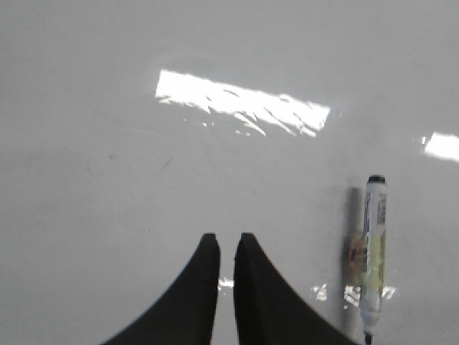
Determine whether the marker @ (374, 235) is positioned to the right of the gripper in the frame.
yes
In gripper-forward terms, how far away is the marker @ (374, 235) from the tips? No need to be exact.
roughly 14 cm
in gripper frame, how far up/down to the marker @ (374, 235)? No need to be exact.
down 8 cm
